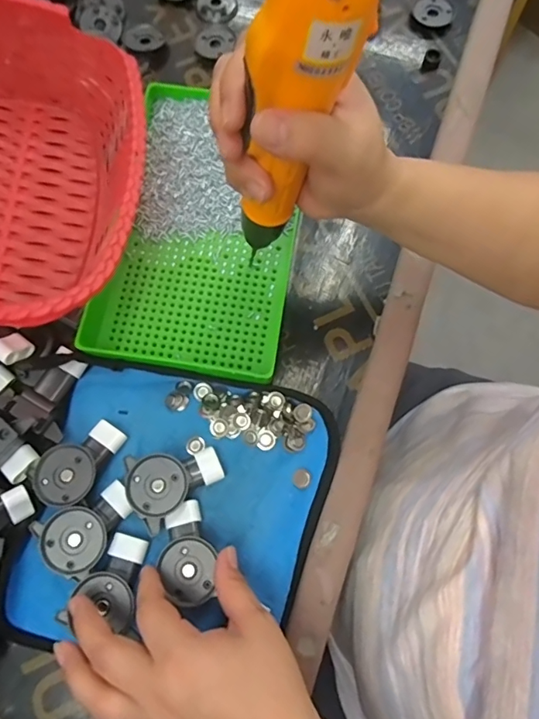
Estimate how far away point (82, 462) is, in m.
0.334
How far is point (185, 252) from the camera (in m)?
0.376
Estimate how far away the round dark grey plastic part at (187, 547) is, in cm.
32.8
